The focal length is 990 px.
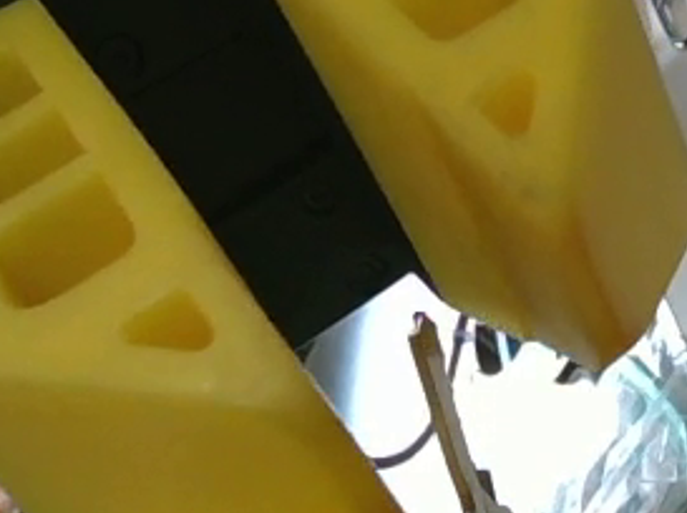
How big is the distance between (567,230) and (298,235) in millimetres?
78

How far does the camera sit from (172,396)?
6.8 cm

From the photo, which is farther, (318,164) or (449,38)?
(318,164)

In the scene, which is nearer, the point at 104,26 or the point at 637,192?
the point at 637,192

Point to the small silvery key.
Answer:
[451,431]

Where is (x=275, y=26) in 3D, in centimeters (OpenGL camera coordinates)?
(-0.9, 3.0, -13.3)

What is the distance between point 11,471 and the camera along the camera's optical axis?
79 millimetres

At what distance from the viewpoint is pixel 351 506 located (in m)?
0.069

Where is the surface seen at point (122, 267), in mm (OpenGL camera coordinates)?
(-17, -1, -79)

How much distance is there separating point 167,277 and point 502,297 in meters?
0.040

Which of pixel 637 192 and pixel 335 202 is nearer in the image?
pixel 637 192

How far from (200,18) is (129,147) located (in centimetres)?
4.8

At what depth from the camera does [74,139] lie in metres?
0.094

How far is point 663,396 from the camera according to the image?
36.5 cm

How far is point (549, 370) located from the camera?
468 mm

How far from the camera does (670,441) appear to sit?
35.0 cm

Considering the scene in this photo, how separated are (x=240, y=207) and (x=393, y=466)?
0.538 meters

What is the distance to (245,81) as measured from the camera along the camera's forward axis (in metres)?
0.136
